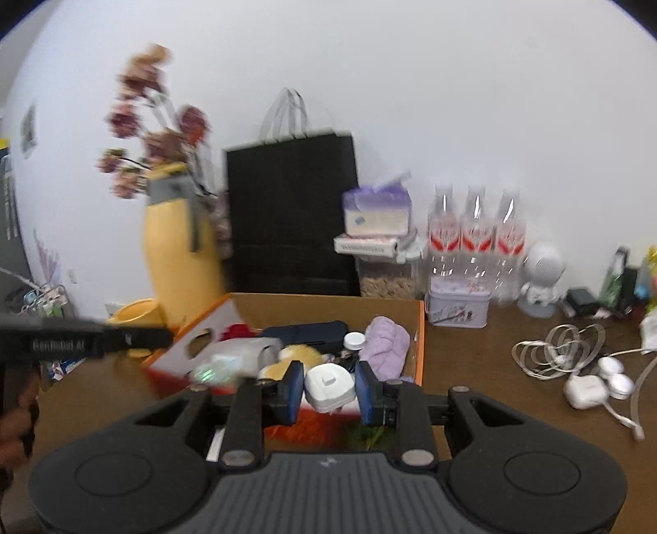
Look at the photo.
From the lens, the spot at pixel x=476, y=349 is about 411 mm away.
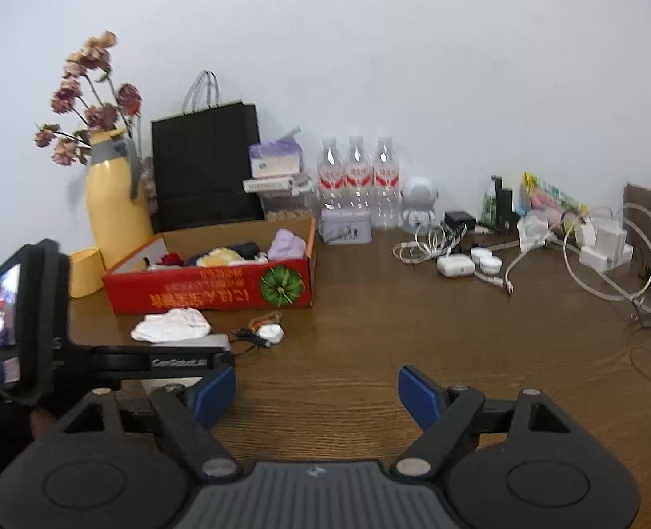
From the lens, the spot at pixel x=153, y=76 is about 682 mm away.
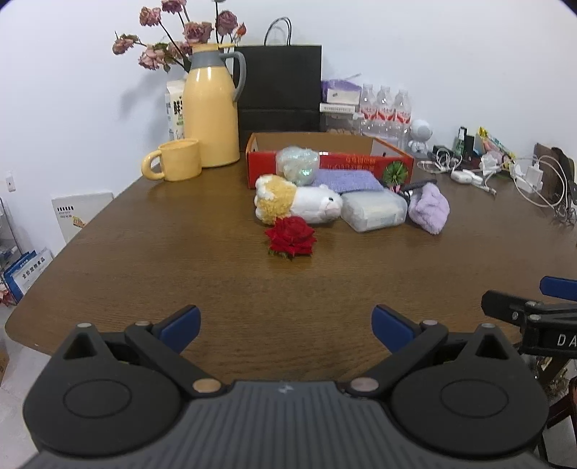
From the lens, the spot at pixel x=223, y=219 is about 390 mm away.
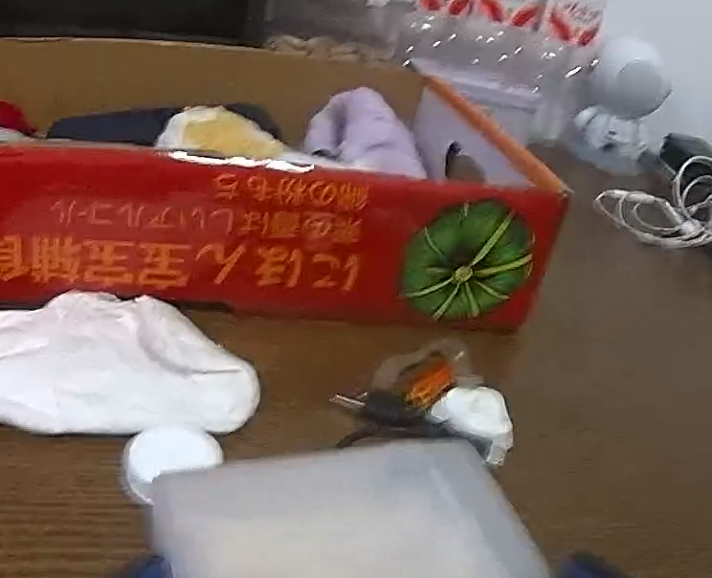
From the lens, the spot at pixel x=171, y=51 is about 437 mm away.
